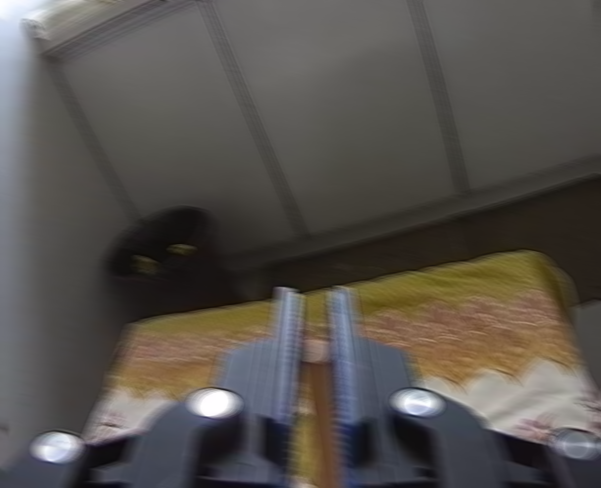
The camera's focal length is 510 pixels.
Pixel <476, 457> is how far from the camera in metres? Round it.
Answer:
0.06
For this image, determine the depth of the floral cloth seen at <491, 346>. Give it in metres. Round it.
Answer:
0.54
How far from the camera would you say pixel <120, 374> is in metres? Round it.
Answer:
0.71
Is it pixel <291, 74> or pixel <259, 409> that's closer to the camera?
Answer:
pixel <259, 409>
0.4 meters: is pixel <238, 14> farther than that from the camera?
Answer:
yes
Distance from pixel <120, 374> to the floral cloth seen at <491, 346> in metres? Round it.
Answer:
0.52
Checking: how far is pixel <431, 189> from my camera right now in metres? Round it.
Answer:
1.17
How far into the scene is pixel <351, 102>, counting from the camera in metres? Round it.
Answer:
1.05
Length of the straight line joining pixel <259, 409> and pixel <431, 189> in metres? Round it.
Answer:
1.13
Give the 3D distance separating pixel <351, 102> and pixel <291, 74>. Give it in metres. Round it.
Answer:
0.14
